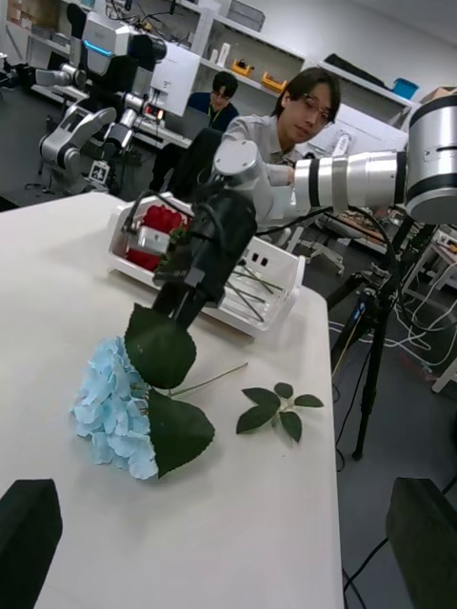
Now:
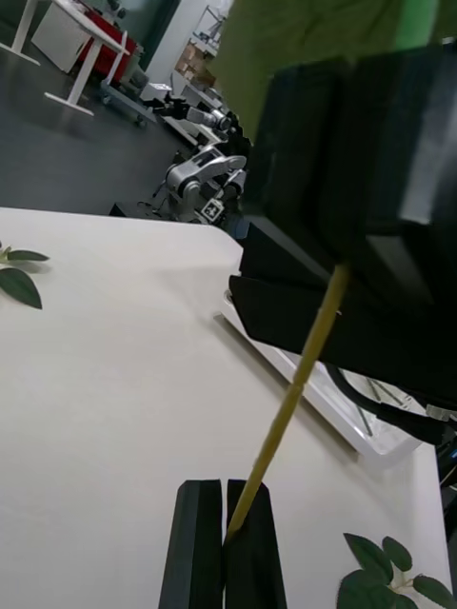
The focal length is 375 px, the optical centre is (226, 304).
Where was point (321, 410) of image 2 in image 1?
[214, 315]
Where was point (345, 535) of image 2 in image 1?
[242, 390]
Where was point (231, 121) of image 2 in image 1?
[86, 73]
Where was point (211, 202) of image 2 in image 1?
[95, 164]
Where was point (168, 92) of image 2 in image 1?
[4, 60]
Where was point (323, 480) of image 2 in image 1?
[223, 362]
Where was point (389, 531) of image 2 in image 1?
[281, 379]
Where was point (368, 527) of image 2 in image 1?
[263, 381]
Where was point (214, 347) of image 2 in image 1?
[114, 296]
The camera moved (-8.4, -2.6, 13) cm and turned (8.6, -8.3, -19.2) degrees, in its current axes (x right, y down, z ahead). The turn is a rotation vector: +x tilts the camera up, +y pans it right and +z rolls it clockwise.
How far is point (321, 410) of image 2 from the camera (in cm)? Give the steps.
In image 1: (214, 315)
Lens distortion: small
Corrected for the turn = (214, 315) rotated by (-8.6, 8.3, 19.2) degrees = (255, 376)
Shift in x = 255 - 321 = -66 px
Pixels from centre = 255 - 226 = 29 px
Depth = (focal length * move right - pixels from centre * move ahead) / shift = (375 * (-8.4) - 29 * 13) / (-66) = (-3150 - 377) / (-66) = -3527 / (-66) = 53.4 cm
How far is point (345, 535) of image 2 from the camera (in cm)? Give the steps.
In image 1: (242, 390)
Lens distortion: small
Corrected for the turn = (242, 390) rotated by (-8.6, 8.3, 19.2) degrees = (257, 462)
Shift in x = 257 - 345 = -88 px
Pixels from centre = 257 - 226 = 31 px
Depth = (focal length * move right - pixels from centre * move ahead) / shift = (375 * (-8.4) - 31 * 13) / (-88) = (-3150 - 403) / (-88) = -3553 / (-88) = 40.4 cm
